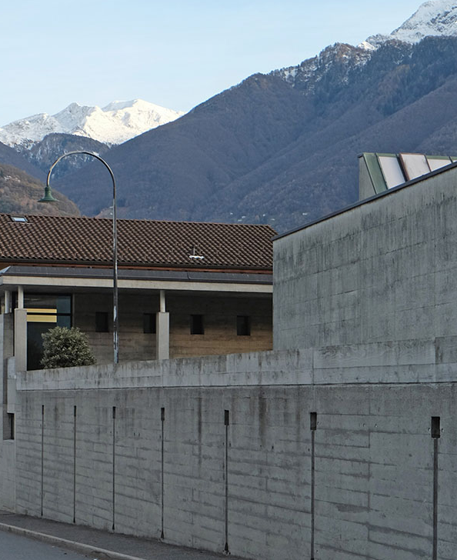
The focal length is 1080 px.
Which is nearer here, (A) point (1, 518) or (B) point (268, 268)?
(A) point (1, 518)

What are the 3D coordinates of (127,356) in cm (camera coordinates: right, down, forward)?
(-427, 323, 4585)

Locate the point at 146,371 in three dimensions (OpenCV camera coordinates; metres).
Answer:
(-1.95, 2.17, 25.84)

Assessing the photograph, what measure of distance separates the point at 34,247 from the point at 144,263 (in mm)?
5303

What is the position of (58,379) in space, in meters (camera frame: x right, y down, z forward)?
(-5.44, 3.18, 34.72)

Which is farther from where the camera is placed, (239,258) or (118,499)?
(239,258)

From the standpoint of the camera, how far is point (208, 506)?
862 inches

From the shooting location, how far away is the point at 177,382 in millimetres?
23744

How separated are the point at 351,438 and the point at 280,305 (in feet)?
58.3

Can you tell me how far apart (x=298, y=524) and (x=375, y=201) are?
1187 centimetres

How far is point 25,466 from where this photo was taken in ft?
129

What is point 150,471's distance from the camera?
25.6m

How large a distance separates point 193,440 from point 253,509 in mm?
3544

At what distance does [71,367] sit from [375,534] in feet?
73.4

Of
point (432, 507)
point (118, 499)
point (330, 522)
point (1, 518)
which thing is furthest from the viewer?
point (1, 518)

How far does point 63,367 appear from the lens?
3940cm

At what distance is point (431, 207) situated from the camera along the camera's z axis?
24.8 m

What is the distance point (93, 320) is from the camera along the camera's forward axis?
4557cm

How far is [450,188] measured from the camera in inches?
943

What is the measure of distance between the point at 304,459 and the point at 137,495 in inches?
388

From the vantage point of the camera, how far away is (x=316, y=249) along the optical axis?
103 feet

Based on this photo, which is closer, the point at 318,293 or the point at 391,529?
the point at 391,529

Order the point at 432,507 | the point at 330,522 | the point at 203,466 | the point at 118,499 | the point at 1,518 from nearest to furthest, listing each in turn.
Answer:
1. the point at 432,507
2. the point at 330,522
3. the point at 203,466
4. the point at 118,499
5. the point at 1,518
